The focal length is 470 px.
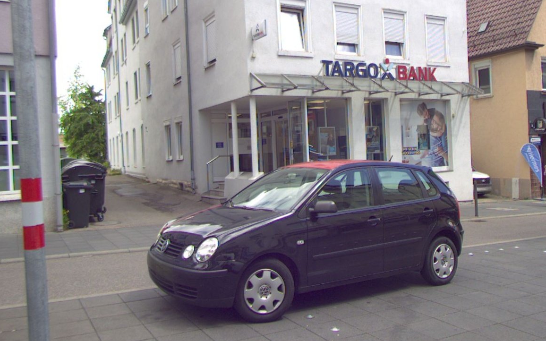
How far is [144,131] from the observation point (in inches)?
922

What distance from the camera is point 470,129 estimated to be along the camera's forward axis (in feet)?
71.9

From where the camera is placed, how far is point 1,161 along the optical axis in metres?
10.5

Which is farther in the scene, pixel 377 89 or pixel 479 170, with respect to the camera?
pixel 479 170

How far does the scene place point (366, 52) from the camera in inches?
597

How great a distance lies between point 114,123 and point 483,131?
27308 millimetres

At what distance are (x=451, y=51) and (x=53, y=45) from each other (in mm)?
13496

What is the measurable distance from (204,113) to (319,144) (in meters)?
4.67

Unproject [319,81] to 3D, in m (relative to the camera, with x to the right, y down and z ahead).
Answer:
(1.40, -2.53, 13.63)

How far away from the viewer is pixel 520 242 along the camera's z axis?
316 inches

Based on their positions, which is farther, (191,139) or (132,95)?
(132,95)

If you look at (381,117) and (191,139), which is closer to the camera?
(381,117)

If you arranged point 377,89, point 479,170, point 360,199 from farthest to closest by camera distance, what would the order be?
1. point 479,170
2. point 377,89
3. point 360,199

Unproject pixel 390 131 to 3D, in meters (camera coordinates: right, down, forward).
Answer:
(4.02, -1.29, 15.75)

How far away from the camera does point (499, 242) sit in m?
8.21

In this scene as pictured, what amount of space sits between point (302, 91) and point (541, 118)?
37.1ft

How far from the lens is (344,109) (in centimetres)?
1504

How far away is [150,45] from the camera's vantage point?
21383mm

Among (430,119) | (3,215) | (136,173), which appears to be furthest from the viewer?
(136,173)

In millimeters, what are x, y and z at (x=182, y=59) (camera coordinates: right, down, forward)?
(-3491, -4114, 17768)

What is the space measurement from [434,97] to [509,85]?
17.5 ft

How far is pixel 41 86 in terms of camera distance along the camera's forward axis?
34.9ft

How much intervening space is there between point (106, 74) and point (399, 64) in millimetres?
33366
